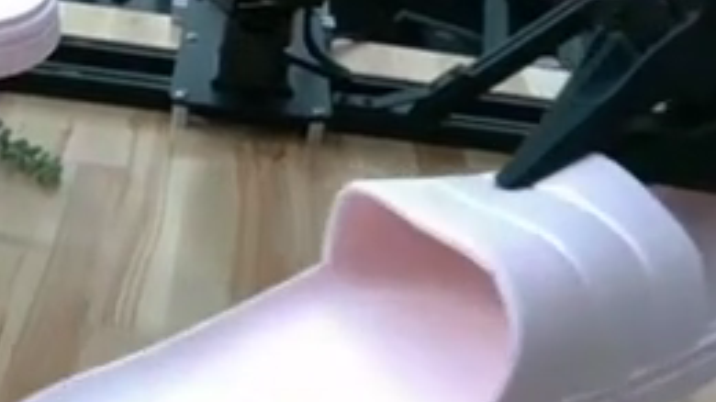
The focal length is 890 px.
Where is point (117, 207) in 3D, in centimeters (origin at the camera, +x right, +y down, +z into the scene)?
(-16.4, 0.6, 60.4)

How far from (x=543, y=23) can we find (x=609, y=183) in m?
0.50

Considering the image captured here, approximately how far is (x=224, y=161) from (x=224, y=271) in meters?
0.14

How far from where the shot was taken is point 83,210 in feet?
1.95

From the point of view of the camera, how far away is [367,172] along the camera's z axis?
0.70 m

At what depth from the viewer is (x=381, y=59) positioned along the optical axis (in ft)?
2.69

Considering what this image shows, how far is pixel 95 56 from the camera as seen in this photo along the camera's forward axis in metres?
0.75

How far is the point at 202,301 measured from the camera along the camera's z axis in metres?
0.54

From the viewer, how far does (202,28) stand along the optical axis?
79.3 centimetres

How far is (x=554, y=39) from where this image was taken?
71.6 centimetres

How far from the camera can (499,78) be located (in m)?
0.73

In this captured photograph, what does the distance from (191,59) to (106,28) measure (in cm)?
10.7

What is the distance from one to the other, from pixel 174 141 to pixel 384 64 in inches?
8.49

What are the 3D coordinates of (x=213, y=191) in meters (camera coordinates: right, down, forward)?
(-0.104, -0.006, 0.641)

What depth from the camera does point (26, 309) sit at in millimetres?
505

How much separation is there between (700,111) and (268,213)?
40.2 centimetres

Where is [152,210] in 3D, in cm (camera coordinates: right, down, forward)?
(-14.0, 0.8, 60.8)
